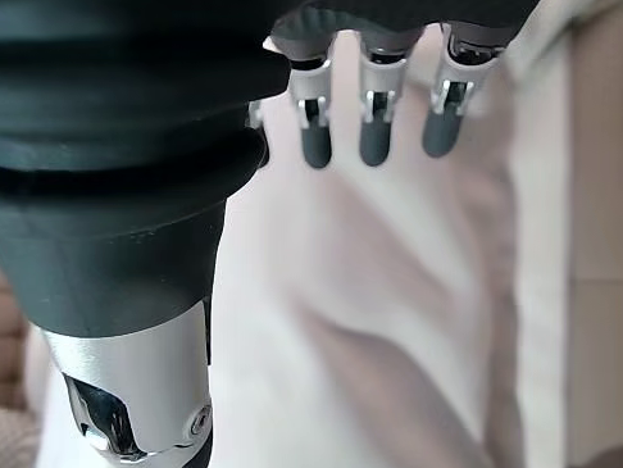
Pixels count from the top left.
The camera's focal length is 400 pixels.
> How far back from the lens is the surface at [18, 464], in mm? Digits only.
1506
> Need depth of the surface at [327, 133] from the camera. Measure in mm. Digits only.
161
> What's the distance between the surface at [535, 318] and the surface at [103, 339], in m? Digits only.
0.328
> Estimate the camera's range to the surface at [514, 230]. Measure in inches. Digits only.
12.8
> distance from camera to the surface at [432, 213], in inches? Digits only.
12.0
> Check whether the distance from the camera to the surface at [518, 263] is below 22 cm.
No
